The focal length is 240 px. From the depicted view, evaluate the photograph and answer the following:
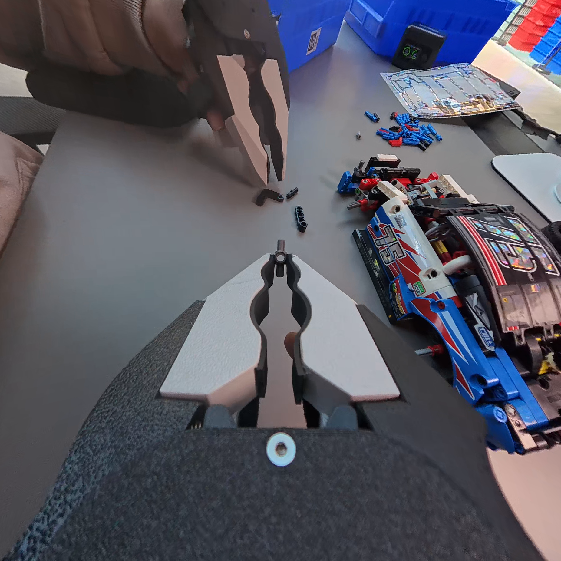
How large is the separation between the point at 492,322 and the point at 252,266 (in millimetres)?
144

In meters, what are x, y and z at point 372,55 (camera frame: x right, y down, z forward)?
(0.192, -0.469, 0.504)

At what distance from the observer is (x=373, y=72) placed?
458mm

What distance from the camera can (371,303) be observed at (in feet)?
0.68

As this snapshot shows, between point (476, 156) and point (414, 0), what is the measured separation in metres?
0.33

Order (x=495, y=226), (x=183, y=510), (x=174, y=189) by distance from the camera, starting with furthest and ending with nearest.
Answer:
(x=174, y=189) > (x=495, y=226) > (x=183, y=510)

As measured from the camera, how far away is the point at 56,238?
0.19 meters

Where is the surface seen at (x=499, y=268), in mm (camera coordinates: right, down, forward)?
(138, -7, 152)

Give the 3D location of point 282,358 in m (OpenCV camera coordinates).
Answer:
(0.002, 0.055, 0.174)

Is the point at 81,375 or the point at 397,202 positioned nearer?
the point at 81,375

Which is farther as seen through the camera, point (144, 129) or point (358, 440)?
point (144, 129)

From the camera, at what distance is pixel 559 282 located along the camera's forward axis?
15.8 centimetres

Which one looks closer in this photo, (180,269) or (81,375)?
(81,375)

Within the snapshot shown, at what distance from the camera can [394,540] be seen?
0.04 metres

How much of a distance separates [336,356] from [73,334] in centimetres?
17.7

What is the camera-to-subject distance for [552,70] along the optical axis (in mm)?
3100

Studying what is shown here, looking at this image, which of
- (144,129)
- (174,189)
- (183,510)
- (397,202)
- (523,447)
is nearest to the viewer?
(183,510)

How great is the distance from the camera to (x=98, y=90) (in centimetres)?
26.8

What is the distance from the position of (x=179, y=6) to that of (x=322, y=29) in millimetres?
335

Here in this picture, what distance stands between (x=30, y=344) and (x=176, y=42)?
260 millimetres

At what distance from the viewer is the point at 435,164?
0.33 meters

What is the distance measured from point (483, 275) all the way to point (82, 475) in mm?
198

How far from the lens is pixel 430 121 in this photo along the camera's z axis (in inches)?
15.49
